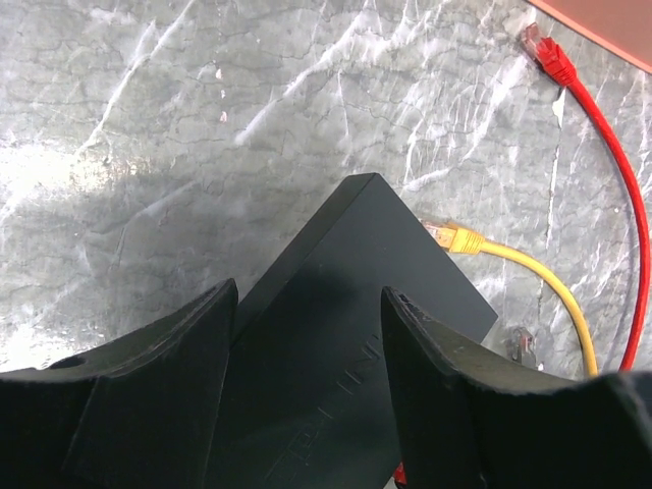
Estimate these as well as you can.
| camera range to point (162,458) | 8 cm |
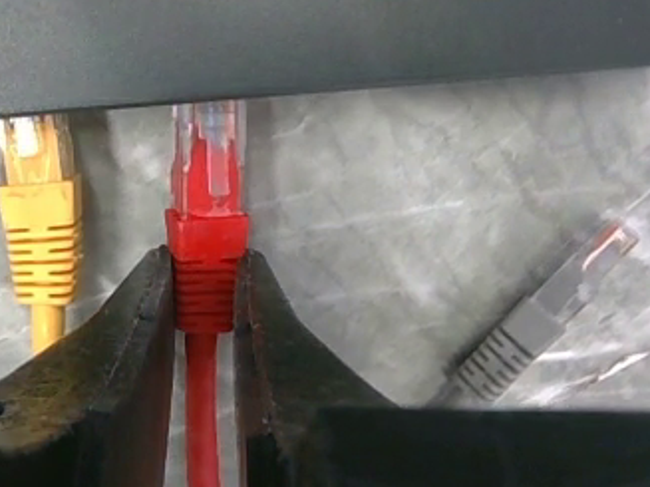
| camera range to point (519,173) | 16 cm |
